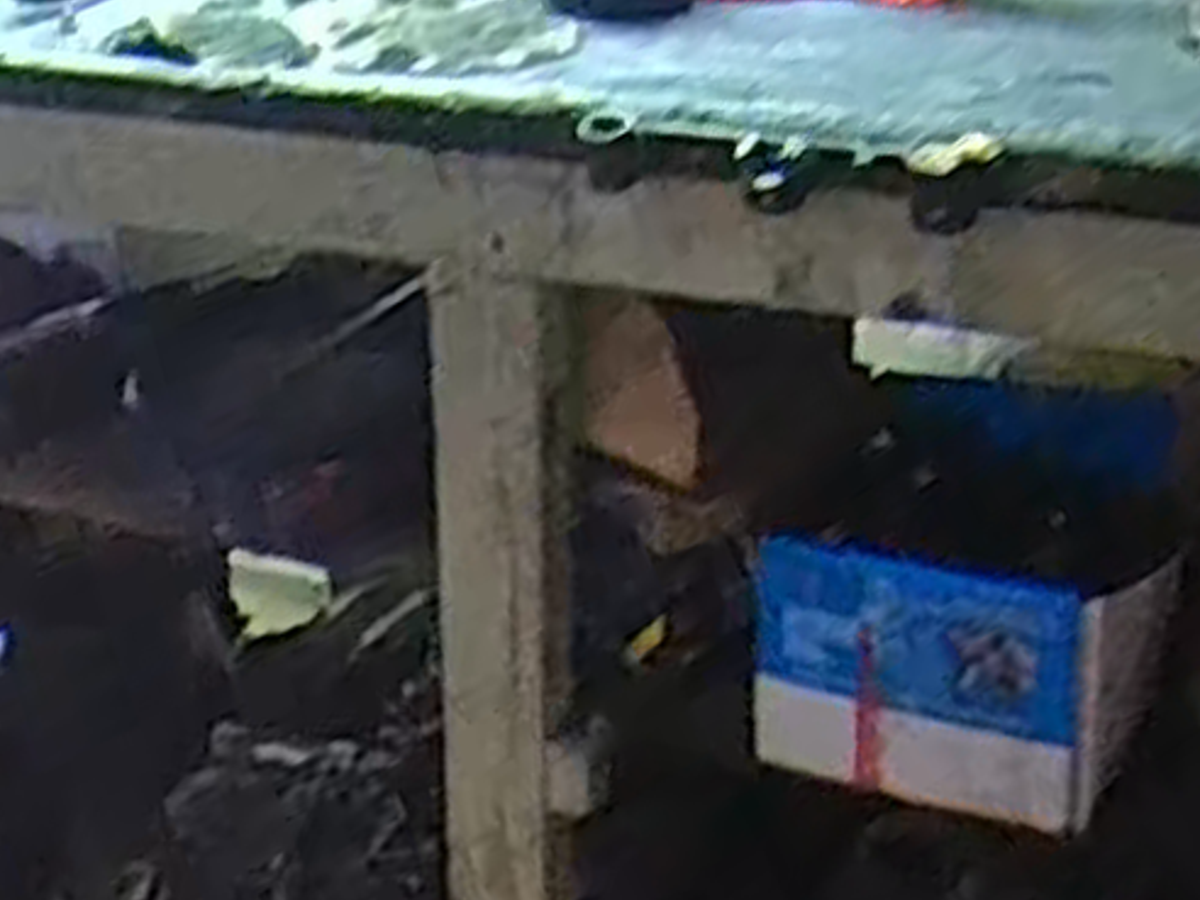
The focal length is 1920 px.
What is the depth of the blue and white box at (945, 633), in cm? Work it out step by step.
Opposite edges: (974, 380), (977, 819)
Physical size ≈ 26.2 cm
Size in pixels = √((977 − 974)² + (819 − 380)²) = 439 px
Distance = focal length × physical size / size in pixels = 1920 × 26.2 / 439 = 114.6 cm
